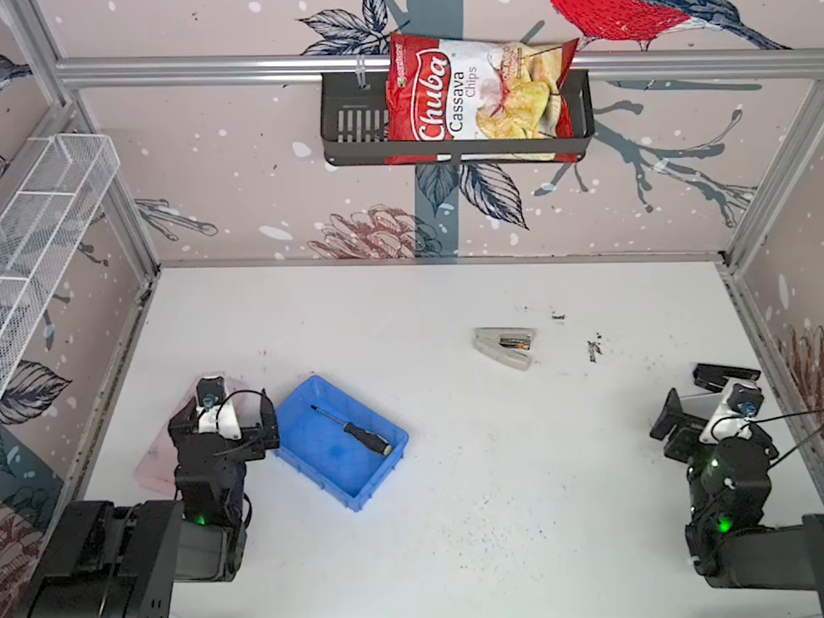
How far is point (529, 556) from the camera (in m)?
0.868
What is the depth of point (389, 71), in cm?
89.3
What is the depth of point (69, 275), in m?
0.804
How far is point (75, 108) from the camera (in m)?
0.978
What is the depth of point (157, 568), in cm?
46.8
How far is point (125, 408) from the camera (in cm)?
103.9
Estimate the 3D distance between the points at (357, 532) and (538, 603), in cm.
26.9
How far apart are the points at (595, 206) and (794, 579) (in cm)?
77.3
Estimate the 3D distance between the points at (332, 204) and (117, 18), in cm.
44.9
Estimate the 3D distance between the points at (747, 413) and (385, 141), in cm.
61.8
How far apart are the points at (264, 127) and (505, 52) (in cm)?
42.8
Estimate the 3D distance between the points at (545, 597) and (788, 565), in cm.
35.2
